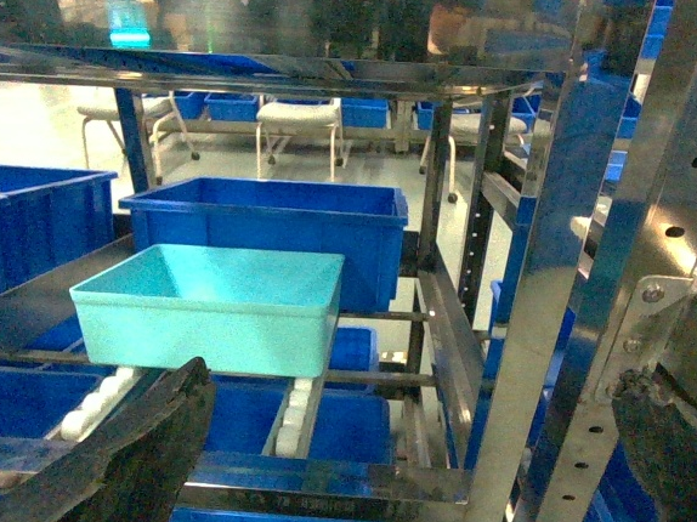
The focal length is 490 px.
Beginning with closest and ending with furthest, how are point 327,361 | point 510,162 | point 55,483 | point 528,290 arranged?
point 55,483
point 528,290
point 327,361
point 510,162

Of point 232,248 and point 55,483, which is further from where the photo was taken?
point 232,248

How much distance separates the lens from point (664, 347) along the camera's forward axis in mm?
371

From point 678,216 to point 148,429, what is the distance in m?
0.35

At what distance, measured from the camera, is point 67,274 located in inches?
33.79

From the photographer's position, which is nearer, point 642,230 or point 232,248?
point 642,230

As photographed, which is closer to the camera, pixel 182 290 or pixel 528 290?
pixel 528 290

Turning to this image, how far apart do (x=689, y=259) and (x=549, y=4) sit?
0.21 metres

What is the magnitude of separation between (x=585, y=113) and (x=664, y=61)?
0.283 feet

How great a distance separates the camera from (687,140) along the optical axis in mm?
294

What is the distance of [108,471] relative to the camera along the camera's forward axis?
0.228 feet

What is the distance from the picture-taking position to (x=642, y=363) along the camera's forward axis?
381 mm

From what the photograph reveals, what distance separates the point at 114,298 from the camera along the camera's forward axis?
0.60m

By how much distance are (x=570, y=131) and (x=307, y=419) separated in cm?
42.1

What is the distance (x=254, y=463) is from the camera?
481 mm

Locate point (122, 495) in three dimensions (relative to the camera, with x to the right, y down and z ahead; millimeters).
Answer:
(-34, 35, 74)

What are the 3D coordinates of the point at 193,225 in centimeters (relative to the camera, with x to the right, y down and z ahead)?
(-26.0, -6.1, 83.5)

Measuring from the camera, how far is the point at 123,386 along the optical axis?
2.001 feet

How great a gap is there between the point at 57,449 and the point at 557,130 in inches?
21.04

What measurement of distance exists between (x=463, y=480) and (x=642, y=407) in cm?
41.3

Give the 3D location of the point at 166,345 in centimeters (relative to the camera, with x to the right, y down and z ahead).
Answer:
(-22.6, 10.6, 61.8)

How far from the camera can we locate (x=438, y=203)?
1.08 meters

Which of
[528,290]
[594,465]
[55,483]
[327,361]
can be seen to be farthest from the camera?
[327,361]
